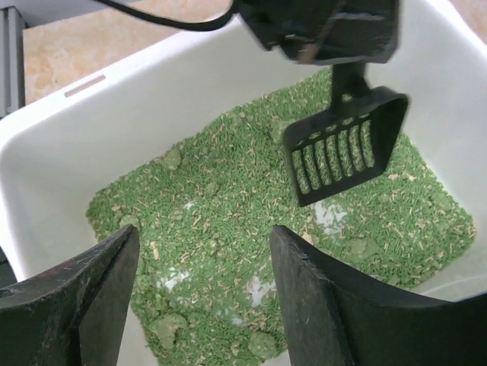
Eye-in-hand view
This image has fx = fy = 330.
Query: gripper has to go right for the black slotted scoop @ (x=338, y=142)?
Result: Yep.
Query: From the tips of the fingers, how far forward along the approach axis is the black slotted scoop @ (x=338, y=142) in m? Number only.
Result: 0.119
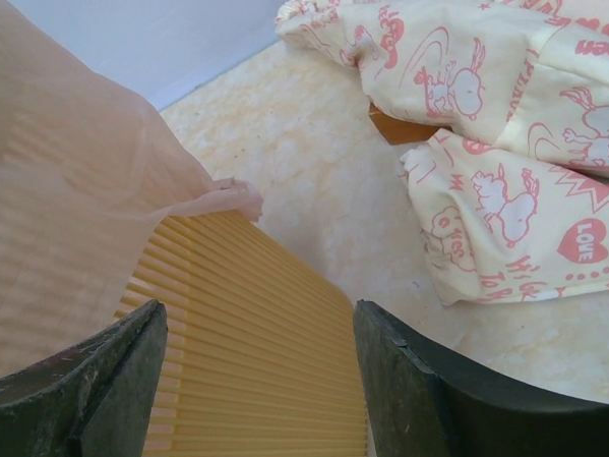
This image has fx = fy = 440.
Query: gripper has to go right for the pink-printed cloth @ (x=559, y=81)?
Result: Yep.
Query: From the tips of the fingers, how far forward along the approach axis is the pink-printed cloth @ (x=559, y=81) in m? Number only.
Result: 0.130
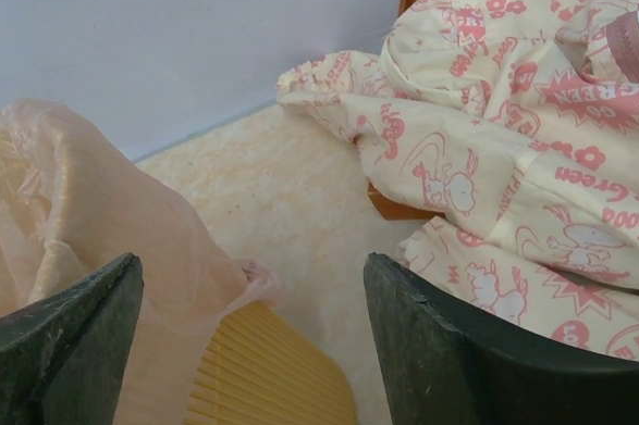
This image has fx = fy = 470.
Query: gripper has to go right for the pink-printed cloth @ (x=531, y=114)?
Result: Yep.
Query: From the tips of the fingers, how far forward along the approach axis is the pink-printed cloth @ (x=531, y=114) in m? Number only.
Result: 0.171
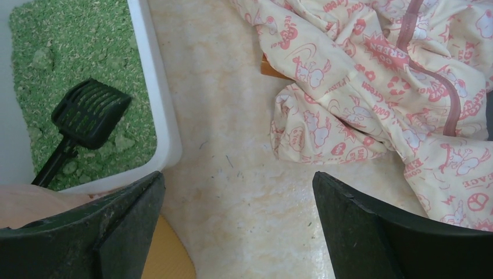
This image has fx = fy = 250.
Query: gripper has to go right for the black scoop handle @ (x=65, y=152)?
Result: Nope.
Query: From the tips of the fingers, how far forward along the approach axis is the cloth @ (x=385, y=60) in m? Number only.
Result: 0.216
